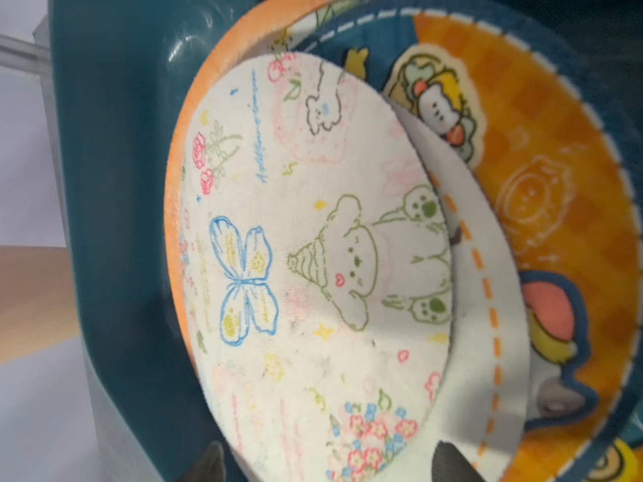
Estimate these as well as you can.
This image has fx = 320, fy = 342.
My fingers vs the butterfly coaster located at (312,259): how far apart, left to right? Best guess: 0.5 cm to the left.
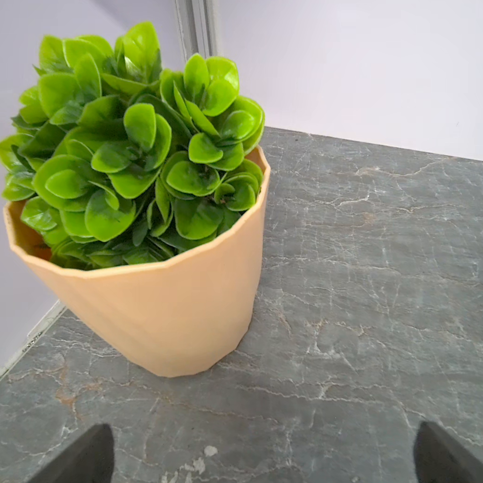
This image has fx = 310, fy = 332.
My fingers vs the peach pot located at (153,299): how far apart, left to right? Best guess: 4.5 cm to the left.
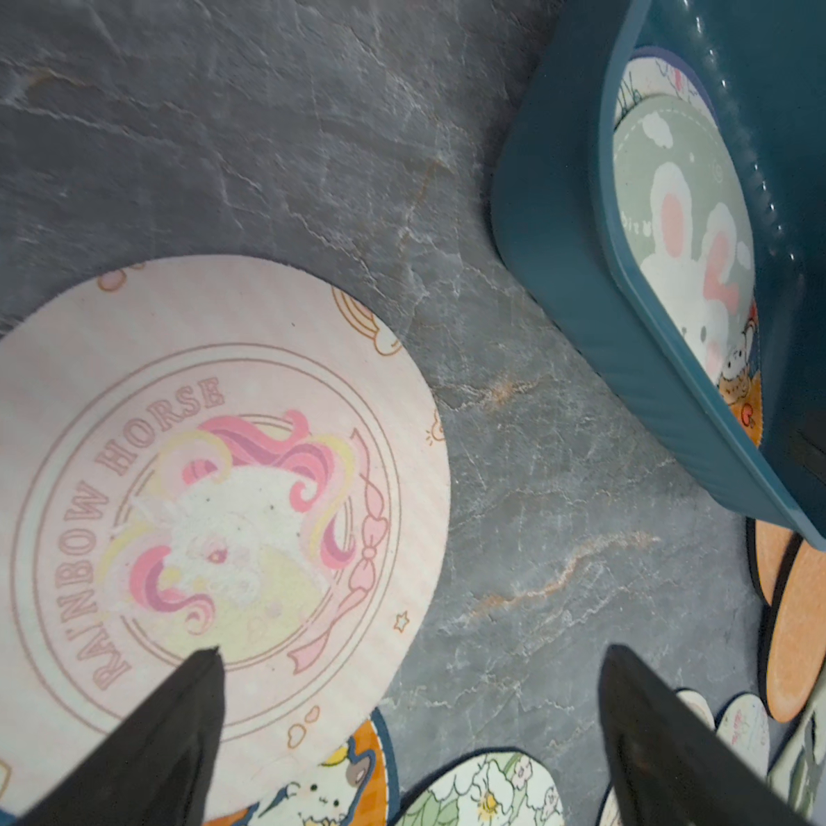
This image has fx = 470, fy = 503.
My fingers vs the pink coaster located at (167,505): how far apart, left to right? Best guess: 7.5 cm to the left.
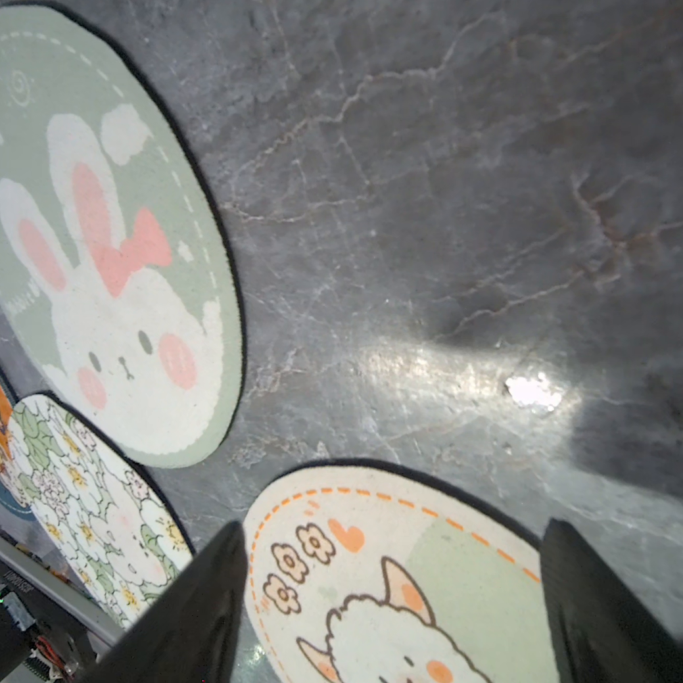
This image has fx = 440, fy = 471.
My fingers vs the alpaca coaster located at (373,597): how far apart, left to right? Best guess: 0.6 cm to the left.
